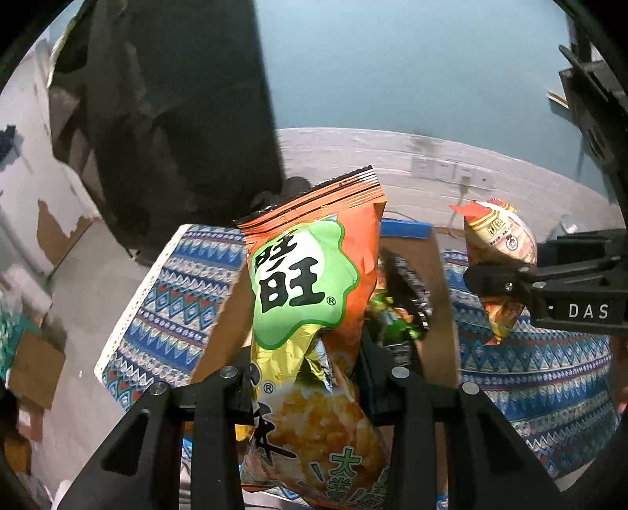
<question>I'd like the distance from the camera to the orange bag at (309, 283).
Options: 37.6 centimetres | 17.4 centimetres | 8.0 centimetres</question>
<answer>8.0 centimetres</answer>
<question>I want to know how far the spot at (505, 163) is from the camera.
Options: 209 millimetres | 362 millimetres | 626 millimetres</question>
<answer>626 millimetres</answer>
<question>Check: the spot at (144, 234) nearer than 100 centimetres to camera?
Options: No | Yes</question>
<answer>Yes</answer>
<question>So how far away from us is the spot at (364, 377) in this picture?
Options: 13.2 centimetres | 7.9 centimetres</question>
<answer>7.9 centimetres</answer>
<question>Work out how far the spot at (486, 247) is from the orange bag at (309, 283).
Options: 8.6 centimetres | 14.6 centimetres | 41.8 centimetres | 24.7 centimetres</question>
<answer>14.6 centimetres</answer>
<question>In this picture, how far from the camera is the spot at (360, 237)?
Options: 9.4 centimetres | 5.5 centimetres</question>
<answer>9.4 centimetres</answer>
